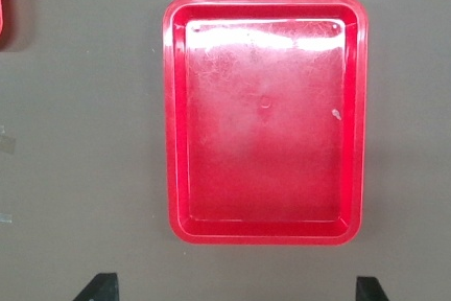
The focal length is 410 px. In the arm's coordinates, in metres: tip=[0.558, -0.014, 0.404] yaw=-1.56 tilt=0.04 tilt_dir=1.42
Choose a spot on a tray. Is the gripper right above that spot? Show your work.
Tray: at (266, 78)
Where the gripper would land: (267, 147)
Gap right in the picture ≈ 0.000 m
Gap up in the picture ≈ 0.096 m
Picture right, in the arm's axes = (cos(yaw), sin(yaw)) = (cos(-1.56), sin(-1.56)) = (0.011, -1.000)
Picture up, in the arm's axes = (-sin(yaw), cos(yaw)) = (1.000, 0.011)
Move = gap right × picture right + gap up × picture up = 0.000 × (0.011, -1.000) + 0.096 × (1.000, 0.011) = (0.096, 0.001) m
New position = tip + move = (0.558, -0.014) + (0.096, 0.001) = (0.654, -0.013) m
Distance to move = √(0.096² + 0.001²) = 0.096 m
Lined up (within 0.02 m)? 0.096 ≥ 0.02, so no
